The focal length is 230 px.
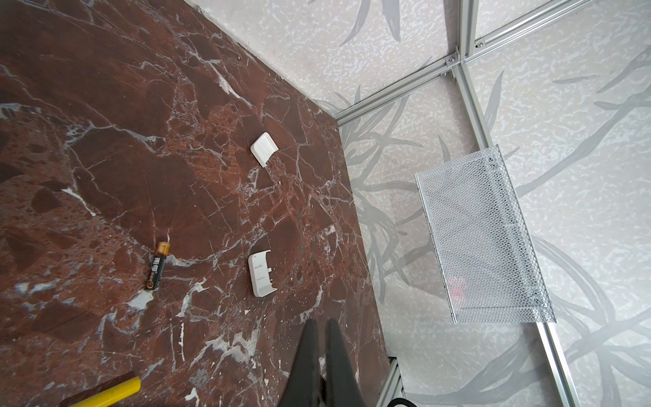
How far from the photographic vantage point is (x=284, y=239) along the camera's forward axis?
0.39 meters

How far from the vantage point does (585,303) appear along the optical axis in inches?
19.52

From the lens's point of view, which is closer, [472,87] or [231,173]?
[231,173]

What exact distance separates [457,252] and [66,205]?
2.144 ft

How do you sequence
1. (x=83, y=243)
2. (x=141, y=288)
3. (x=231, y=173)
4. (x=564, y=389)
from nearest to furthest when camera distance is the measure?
(x=83, y=243)
(x=141, y=288)
(x=231, y=173)
(x=564, y=389)

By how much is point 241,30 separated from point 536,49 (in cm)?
68.2

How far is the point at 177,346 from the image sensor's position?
220 millimetres

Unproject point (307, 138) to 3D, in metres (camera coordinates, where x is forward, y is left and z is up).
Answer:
(0.546, 0.040, 0.143)

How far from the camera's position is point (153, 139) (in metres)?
0.25

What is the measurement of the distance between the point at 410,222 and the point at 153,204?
0.62 meters

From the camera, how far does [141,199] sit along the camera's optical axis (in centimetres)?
22.4

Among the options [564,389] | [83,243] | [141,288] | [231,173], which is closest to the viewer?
[83,243]

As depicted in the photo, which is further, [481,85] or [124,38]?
[481,85]

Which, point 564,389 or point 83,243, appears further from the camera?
point 564,389

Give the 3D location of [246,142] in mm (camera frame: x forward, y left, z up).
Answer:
(367, 125, 90)

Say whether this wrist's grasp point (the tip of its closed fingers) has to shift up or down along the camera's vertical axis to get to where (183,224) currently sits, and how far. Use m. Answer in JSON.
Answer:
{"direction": "up", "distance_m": 0.029}

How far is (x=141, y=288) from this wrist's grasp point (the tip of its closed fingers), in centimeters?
20.2

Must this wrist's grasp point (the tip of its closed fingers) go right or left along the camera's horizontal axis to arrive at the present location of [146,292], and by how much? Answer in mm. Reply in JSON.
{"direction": "left", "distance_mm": 163}

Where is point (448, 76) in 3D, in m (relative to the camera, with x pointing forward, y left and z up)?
(0.638, -0.348, 0.329)

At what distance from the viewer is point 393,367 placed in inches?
25.37

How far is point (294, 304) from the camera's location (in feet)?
1.22

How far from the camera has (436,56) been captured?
0.62 metres

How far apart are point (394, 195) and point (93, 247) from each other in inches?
26.00

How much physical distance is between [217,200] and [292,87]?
1.174ft

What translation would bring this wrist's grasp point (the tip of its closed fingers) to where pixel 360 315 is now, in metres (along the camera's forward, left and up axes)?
(0.467, -0.090, -0.208)

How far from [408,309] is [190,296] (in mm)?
614

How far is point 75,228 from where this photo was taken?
7.10 inches
